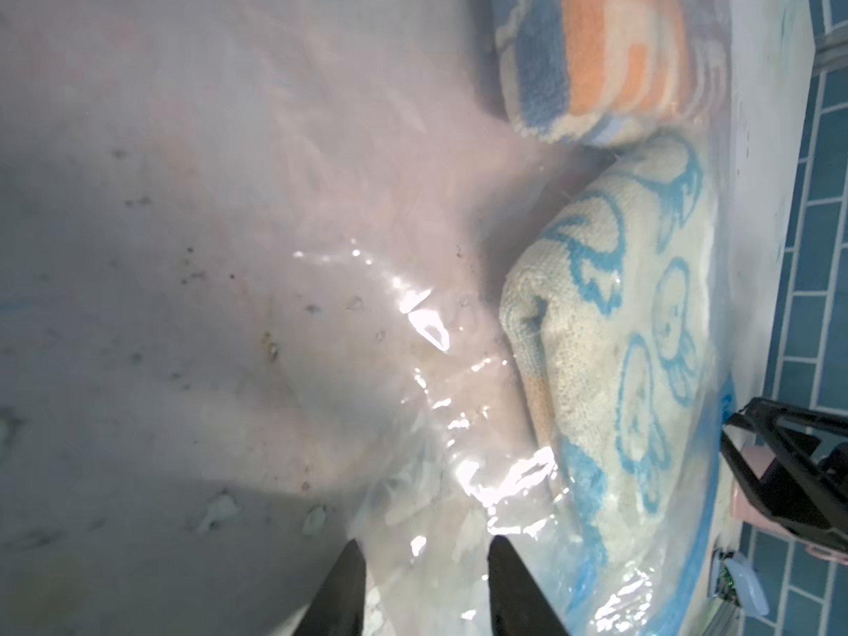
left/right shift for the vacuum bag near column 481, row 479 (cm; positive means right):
1.9
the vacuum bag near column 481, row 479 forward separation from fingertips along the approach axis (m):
0.033
